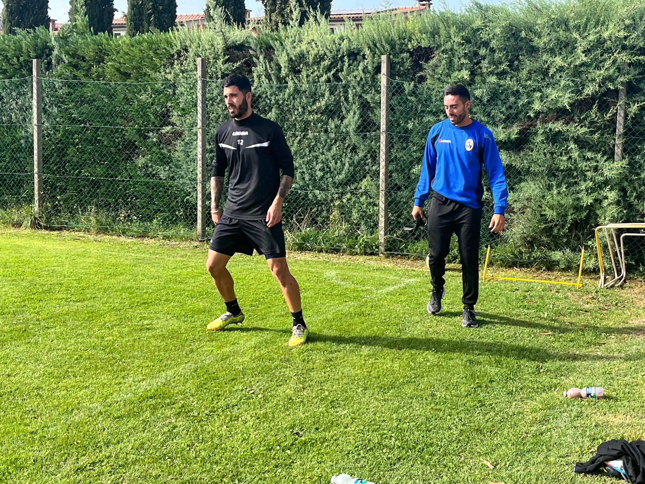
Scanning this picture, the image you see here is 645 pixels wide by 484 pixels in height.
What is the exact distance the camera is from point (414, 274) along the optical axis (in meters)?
7.57

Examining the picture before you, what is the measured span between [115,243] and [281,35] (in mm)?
3884

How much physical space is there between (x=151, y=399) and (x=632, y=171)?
6.10 m

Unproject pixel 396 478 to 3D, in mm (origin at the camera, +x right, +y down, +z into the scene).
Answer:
(341, 1086, 2941)

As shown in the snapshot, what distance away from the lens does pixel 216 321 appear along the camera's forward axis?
17.1 ft

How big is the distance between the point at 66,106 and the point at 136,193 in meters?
1.97

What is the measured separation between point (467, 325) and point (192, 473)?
123 inches

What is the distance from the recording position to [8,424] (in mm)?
3396

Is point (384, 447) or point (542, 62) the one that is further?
point (542, 62)

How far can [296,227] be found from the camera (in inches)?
362

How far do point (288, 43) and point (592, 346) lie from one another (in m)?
6.12

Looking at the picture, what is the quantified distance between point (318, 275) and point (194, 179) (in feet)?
10.6

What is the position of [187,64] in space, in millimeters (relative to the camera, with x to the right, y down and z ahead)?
(-2073, -2721, 9828)

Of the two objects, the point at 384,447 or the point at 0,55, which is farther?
the point at 0,55

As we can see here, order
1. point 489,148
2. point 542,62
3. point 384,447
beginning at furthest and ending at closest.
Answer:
point 542,62 → point 489,148 → point 384,447

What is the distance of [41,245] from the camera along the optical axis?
8.87 m

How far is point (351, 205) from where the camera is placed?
887 cm

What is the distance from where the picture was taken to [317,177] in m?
9.00

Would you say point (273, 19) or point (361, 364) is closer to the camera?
point (361, 364)

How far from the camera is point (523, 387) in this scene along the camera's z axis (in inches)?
160

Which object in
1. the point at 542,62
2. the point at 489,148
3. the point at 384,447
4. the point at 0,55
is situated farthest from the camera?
the point at 0,55

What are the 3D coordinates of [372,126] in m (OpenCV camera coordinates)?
(0.68, -1.57, 8.75)

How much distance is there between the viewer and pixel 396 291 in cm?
668
